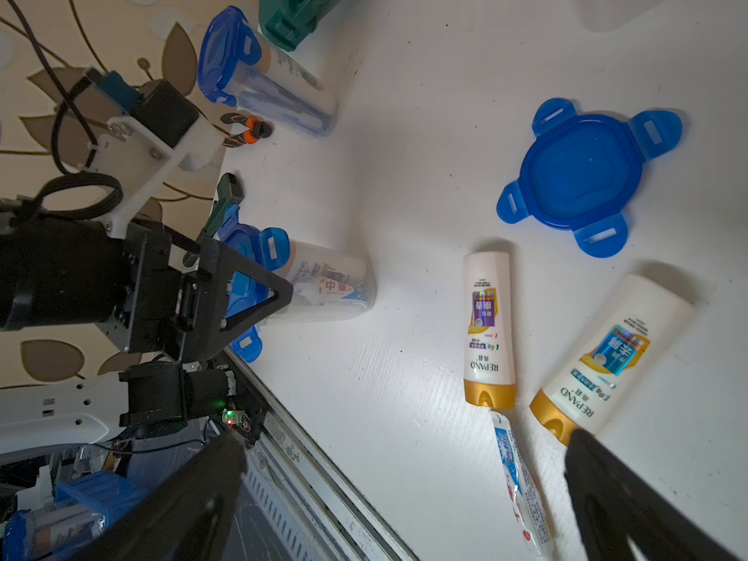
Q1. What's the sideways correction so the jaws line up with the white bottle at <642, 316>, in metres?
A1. right 0.153 metres

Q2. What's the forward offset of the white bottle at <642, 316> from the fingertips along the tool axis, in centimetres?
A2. 10.8 centimetres

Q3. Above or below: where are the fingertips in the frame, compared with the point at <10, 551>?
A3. above

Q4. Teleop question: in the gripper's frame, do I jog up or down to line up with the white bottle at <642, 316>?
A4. down

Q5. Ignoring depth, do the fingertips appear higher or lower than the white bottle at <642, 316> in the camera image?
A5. lower

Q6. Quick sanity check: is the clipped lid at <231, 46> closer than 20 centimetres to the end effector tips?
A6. no

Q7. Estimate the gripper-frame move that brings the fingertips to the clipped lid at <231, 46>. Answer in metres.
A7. left 0.171 metres, up 0.127 metres, forward 0.317 metres

